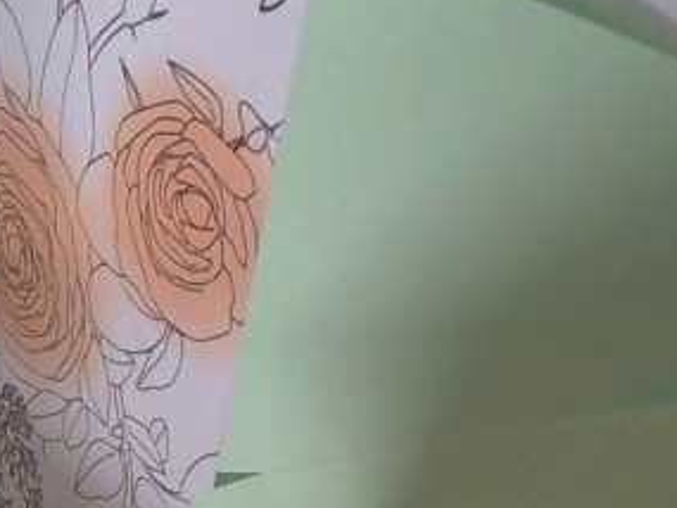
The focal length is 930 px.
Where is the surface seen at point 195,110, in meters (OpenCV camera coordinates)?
(-0.014, -0.014, 0.094)

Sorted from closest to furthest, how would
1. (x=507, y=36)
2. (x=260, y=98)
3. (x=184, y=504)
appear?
(x=507, y=36)
(x=260, y=98)
(x=184, y=504)

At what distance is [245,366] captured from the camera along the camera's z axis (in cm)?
9.2

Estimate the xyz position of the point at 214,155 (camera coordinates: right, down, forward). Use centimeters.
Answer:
(-1.2, -1.0, 9.4)

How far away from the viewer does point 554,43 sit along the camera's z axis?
62 mm

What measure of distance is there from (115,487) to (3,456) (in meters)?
0.036

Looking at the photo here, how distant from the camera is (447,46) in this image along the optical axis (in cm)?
6.7

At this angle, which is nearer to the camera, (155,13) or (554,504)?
(554,504)

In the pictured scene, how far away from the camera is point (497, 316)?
69mm

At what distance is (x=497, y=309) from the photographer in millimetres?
69

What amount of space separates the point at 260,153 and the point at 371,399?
26 mm

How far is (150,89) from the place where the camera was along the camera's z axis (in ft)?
0.325

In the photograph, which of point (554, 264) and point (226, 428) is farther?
point (226, 428)

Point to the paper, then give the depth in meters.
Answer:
(656,343), 0.061 meters

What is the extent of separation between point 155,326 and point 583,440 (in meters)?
0.058

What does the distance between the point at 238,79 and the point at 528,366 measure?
39 millimetres

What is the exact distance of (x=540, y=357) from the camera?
68 millimetres

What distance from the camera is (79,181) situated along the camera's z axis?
4.51 inches
